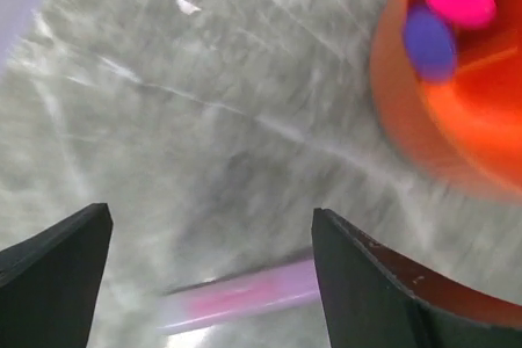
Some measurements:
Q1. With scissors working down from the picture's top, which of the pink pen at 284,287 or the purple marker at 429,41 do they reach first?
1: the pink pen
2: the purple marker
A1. 2: the purple marker

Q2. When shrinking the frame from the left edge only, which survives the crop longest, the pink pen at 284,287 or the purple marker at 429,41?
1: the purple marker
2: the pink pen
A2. 1: the purple marker

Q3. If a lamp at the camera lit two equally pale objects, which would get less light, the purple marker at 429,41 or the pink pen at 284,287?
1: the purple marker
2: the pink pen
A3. 2: the pink pen

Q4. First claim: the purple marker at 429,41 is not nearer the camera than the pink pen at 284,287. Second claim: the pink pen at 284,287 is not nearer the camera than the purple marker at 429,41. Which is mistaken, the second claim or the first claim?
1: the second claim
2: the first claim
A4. 2: the first claim

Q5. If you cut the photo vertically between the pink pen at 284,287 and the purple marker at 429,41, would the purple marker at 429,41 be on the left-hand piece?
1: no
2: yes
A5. 1: no

